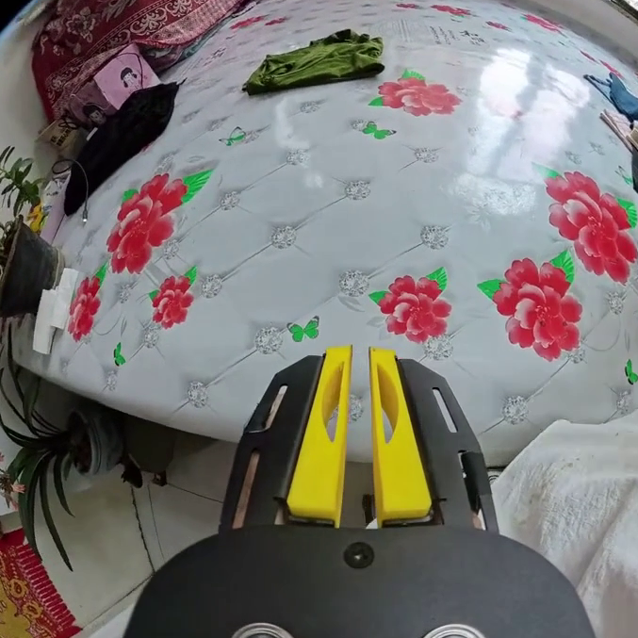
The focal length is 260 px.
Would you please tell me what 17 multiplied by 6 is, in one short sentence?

17 multiplied by 6 is 102.

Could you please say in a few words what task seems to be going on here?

Possibly picking up or tidying clothes

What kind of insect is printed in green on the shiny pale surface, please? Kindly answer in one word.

Butterfly

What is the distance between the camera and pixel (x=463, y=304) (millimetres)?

Relative to the camera, pixel (x=463, y=304) sits at a depth of 267 mm.

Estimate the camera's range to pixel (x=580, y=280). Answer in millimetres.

From the viewpoint of this photo, pixel (x=580, y=280) is 234 mm away.

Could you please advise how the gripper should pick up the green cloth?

Pinch a raised fold of the fabric gently between the jaws and lift it slowly.

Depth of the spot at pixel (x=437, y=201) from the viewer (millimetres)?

Seen from the camera, the spot at pixel (x=437, y=201) lies at a depth of 302 mm.

